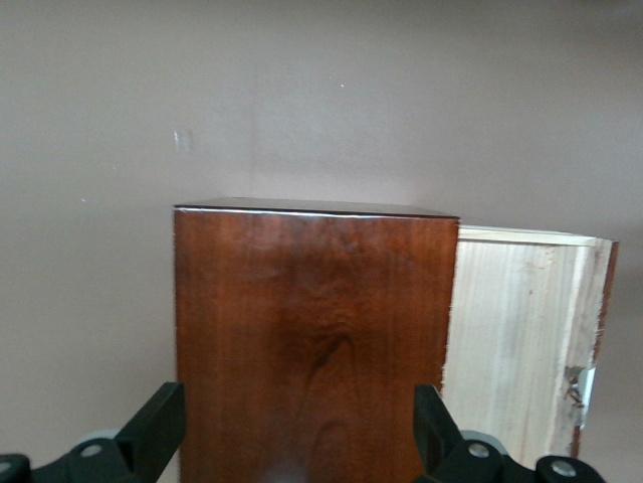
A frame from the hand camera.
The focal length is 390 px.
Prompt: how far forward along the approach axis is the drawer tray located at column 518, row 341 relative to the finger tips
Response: 30.0 centimeters more.

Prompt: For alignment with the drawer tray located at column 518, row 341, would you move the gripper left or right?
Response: I'm going with right.

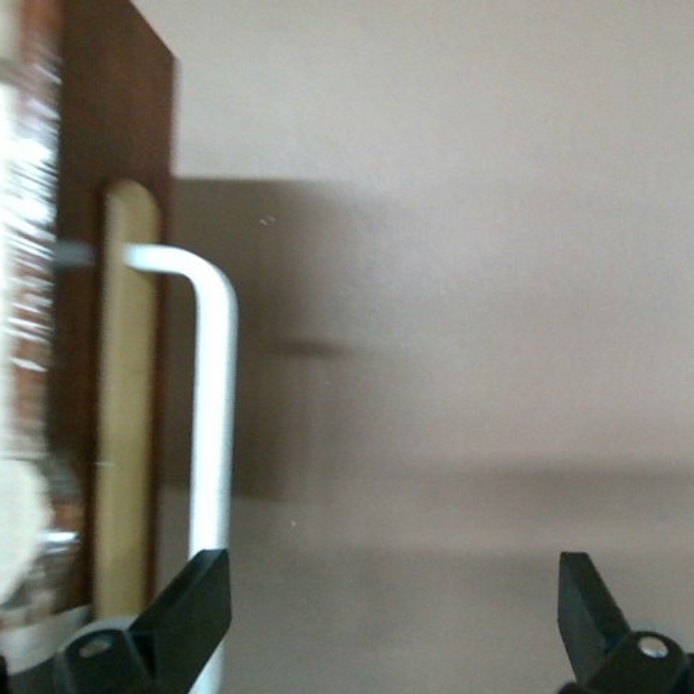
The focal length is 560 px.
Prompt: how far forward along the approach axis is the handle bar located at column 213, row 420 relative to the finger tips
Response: 2.8 centimeters more.

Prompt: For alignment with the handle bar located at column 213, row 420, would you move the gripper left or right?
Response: I'm going with left.

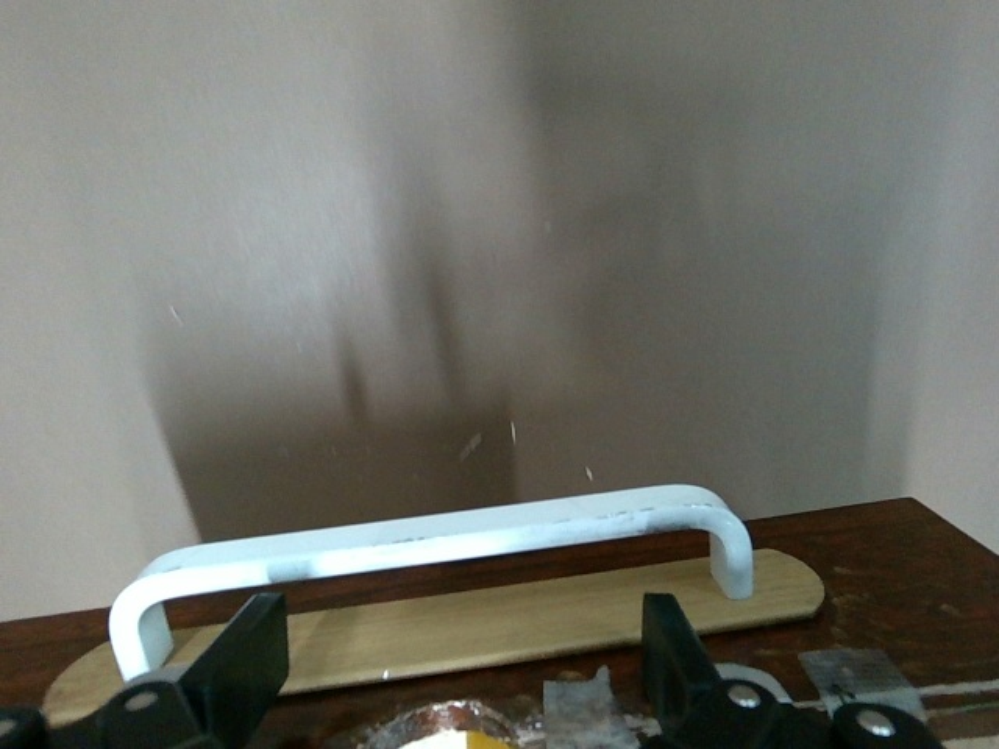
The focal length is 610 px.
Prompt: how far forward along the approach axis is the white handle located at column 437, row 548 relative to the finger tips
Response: 1.3 centimeters more.

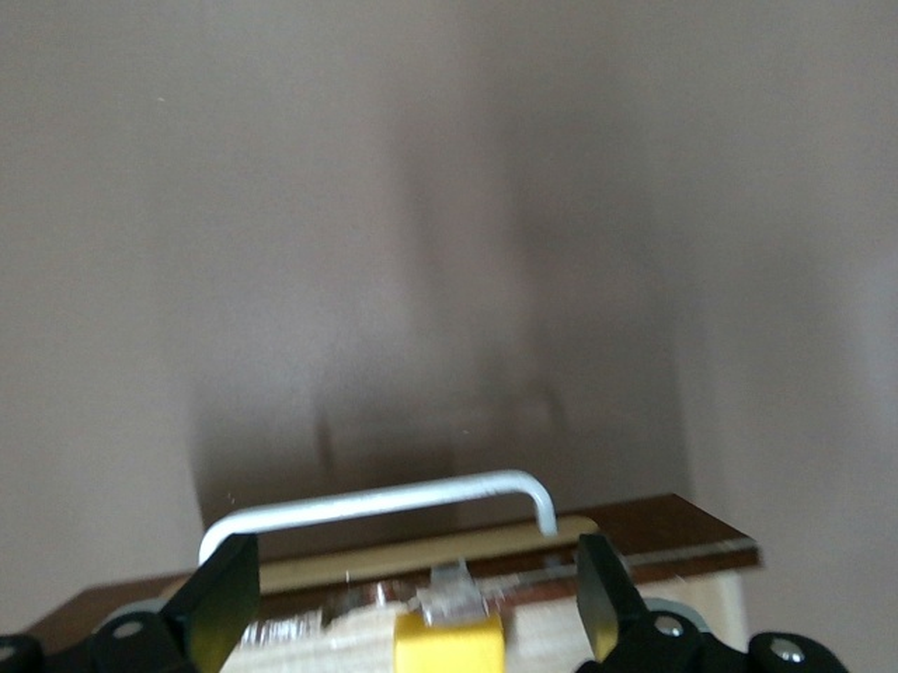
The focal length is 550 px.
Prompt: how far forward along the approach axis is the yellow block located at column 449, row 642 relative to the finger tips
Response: 10.1 centimeters more.

